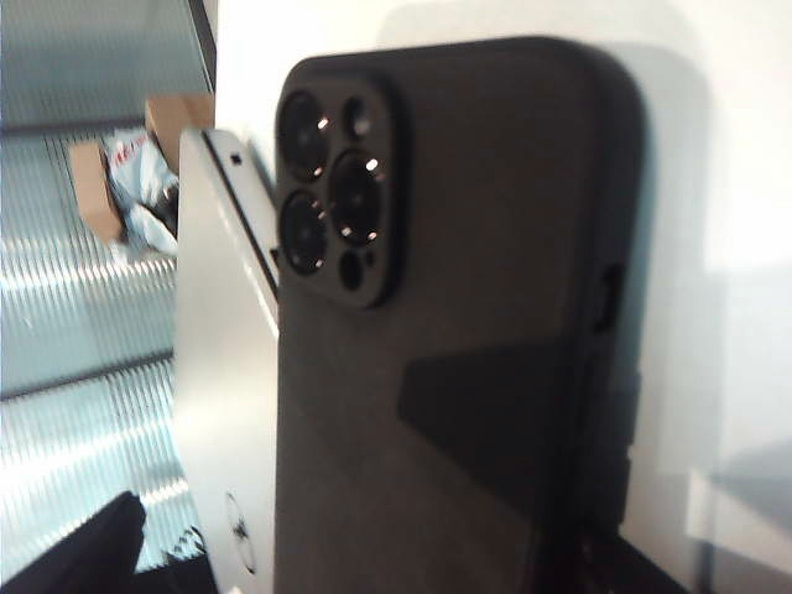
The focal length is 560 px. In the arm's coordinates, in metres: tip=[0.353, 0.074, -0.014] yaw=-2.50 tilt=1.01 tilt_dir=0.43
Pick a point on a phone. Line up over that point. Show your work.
Phone: at (458, 180)
Spot straight below the gripper: (415, 487)
Error right in the picture ≈ 0.003 m
Error up in the picture ≈ 0.056 m
Picture right, in the arm's axes = (cos(yaw), sin(yaw)) = (cos(-2.50), sin(-2.50)) = (-0.801, -0.598)
Picture up, in the arm's axes = (-sin(yaw), cos(yaw)) = (0.598, -0.801)
Move = error right · picture right + error up · picture up = 0.003 · (-0.801, -0.598) + 0.056 · (0.598, -0.801) = (0.031, -0.047) m
Goal = tip + move = (0.353, 0.074) + (0.031, -0.047) = (0.384, 0.027) m
Distance to move = √(0.031² + (-0.047)²) = 0.056 m
Lined up already (within 0.02 m)? 0.056 ≥ 0.02, so no
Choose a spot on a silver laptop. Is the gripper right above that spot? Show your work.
Silver laptop: at (227, 277)
Spot straight below the gripper: (415, 487)
Error right in the picture ≈ -0.116 m
Error up in the picture ≈ 0.005 m
Picture right, in the arm's axes = (cos(yaw), sin(yaw)) = (cos(-2.50), sin(-2.50)) = (-0.801, -0.598)
Picture up, in the arm's axes = (-sin(yaw), cos(yaw)) = (0.598, -0.801)
Move = error right · picture right + error up · picture up = -0.116 · (-0.801, -0.598) + 0.005 · (0.598, -0.801) = (0.096, 0.065) m
Goal = tip + move = (0.353, 0.074) + (0.096, 0.065) = (0.449, 0.139) m
Distance to move = √(0.096² + 0.065²) = 0.116 m
Lined up (within 0.02 m)? 0.116 ≥ 0.02, so no
